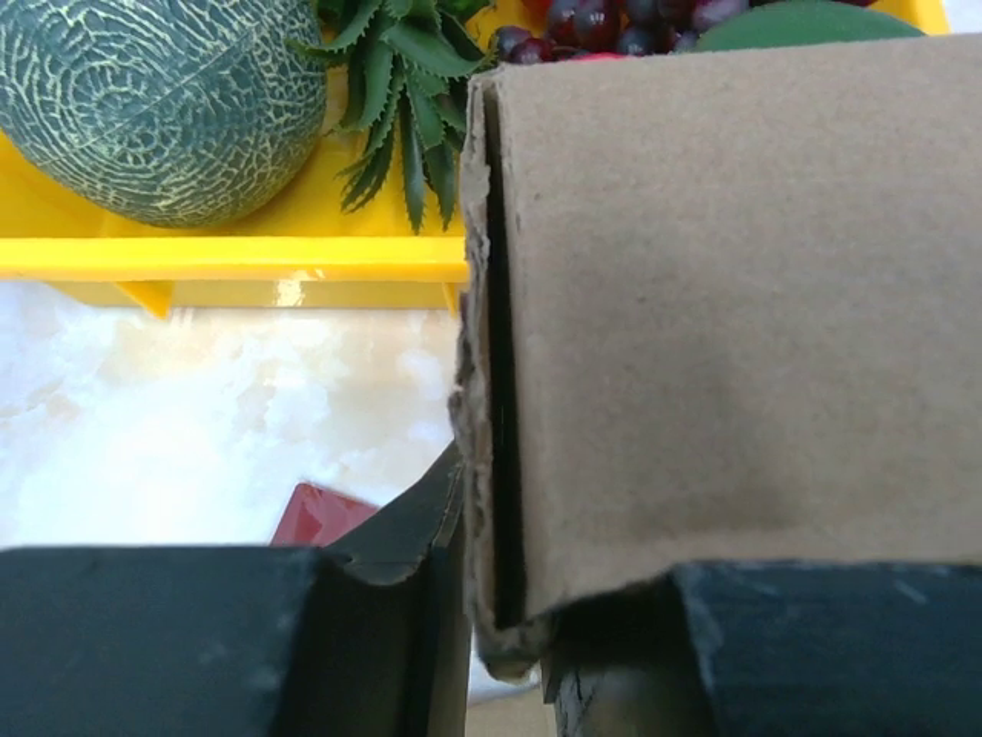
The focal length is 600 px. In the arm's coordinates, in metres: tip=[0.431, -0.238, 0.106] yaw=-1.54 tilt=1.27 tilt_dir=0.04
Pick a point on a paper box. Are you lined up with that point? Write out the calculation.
Paper box: at (721, 356)
Going straight down, the gripper lands at: (502, 446)
Gap right in the image ≈ 0.025 m
Gap up in the image ≈ -0.016 m (measured parallel to the ground, though from here the point appears above the landing spot)
Image right, in the arm's axes = (cos(yaw), sin(yaw)) = (cos(-1.54), sin(-1.54)) = (0.031, -1.000)
Image up, in the arm's axes = (-sin(yaw), cos(yaw)) = (1.000, 0.031)
Move = gap right * image right + gap up * image up = 0.025 * (0.031, -1.000) + (-0.016) * (1.000, 0.031) = (-0.015, -0.025) m
Goal = tip + move = (0.431, -0.238) + (-0.015, -0.025) = (0.416, -0.263) m
Distance to move = sqrt((-0.015)^2 + (-0.025)^2) = 0.029 m
Lined up (within 0.02 m)? 0.029 >= 0.02, so no
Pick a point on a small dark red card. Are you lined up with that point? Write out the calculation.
Small dark red card: at (318, 515)
Going straight down, the gripper lands at: (502, 446)
Gap right in the image ≈ -0.072 m
Gap up in the image ≈ -0.003 m
Image right, in the arm's axes = (cos(yaw), sin(yaw)) = (cos(-1.54), sin(-1.54)) = (0.031, -1.000)
Image up, in the arm's axes = (-sin(yaw), cos(yaw)) = (1.000, 0.031)
Move = gap right * image right + gap up * image up = -0.072 * (0.031, -1.000) + (-0.003) * (1.000, 0.031) = (-0.005, 0.072) m
Goal = tip + move = (0.431, -0.238) + (-0.005, 0.072) = (0.426, -0.166) m
Distance to move = sqrt((-0.005)^2 + 0.072^2) = 0.072 m
Lined up (within 0.02 m)? 0.072 >= 0.02, so no
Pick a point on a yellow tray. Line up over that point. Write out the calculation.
Yellow tray: at (295, 254)
Going straight down, the gripper lands at: (502, 446)
Gap right in the image ≈ -0.070 m
Gap up in the image ≈ 0.072 m
Image right, in the arm's axes = (cos(yaw), sin(yaw)) = (cos(-1.54), sin(-1.54)) = (0.031, -1.000)
Image up, in the arm's axes = (-sin(yaw), cos(yaw)) = (1.000, 0.031)
Move = gap right * image right + gap up * image up = -0.070 * (0.031, -1.000) + 0.072 * (1.000, 0.031) = (0.070, 0.072) m
Goal = tip + move = (0.431, -0.238) + (0.070, 0.072) = (0.501, -0.166) m
Distance to move = sqrt(0.070^2 + 0.072^2) = 0.100 m
Already lined up (within 0.02 m)? 0.100 >= 0.02, so no
